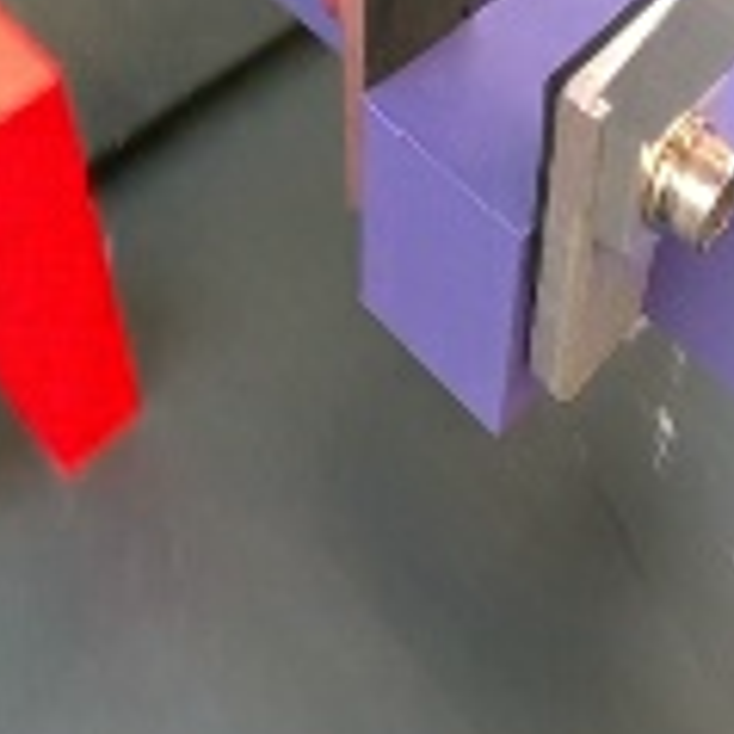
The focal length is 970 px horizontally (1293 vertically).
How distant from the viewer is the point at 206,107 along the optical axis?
27.8 centimetres

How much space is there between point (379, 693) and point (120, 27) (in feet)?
0.498

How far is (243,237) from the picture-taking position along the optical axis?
0.250 metres

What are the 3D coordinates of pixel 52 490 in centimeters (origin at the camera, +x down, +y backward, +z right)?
(2.0, -20.9, -6.7)

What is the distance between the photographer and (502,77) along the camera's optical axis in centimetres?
15.1

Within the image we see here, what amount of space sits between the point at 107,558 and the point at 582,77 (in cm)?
12.7

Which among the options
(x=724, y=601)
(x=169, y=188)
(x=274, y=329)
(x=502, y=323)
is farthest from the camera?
(x=169, y=188)

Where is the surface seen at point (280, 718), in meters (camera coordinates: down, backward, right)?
(0.050, -0.180, -0.016)

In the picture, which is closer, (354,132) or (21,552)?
(354,132)

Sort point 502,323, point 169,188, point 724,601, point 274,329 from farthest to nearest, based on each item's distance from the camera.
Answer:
point 169,188
point 274,329
point 724,601
point 502,323

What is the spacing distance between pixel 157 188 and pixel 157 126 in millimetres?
20

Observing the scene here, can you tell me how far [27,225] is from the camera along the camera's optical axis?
17.9cm

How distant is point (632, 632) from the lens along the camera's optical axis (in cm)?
18.8

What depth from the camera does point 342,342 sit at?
9.04 inches

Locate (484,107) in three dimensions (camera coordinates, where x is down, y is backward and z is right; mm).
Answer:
(-29, -146, 18)

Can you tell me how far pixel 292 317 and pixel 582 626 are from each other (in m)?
0.090

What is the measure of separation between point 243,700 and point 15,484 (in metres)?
0.066

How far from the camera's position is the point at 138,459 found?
21.3 cm

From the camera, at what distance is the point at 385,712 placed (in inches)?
7.10

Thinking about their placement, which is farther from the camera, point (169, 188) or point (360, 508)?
point (169, 188)

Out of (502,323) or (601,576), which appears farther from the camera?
(601,576)

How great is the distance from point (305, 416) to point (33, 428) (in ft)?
0.194

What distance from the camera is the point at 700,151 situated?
4.64 inches
